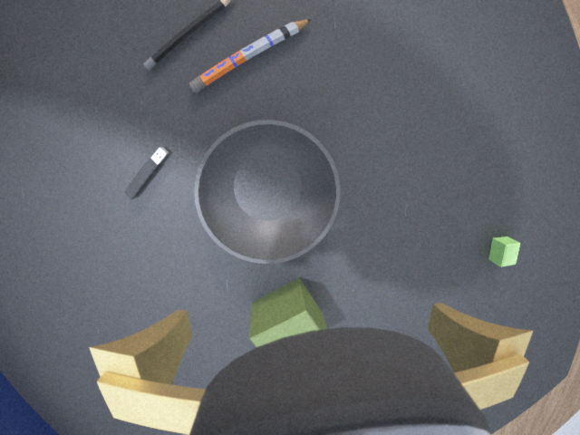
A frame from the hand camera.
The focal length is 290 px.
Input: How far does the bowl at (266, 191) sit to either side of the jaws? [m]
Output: 0.027 to the left
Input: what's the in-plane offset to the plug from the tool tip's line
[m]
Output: 0.124 to the left and 0.060 up
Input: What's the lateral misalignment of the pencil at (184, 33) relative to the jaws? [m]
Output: 0.092 to the left
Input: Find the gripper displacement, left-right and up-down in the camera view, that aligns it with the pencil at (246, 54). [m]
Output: 0.042 to the left and 0.150 up
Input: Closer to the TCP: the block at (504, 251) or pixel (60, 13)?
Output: block at (504, 251)
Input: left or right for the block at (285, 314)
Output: left
